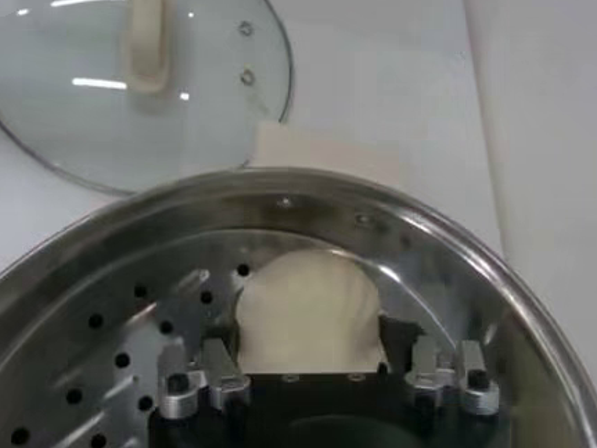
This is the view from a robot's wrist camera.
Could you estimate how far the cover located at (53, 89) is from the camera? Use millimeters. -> 387 millimeters
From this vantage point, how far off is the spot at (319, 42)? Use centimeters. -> 49 centimeters
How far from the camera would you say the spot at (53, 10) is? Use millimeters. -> 407 millimeters
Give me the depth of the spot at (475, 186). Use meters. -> 0.50 meters
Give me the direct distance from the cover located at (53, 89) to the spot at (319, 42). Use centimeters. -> 27 centimeters
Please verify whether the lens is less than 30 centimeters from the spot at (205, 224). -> Yep
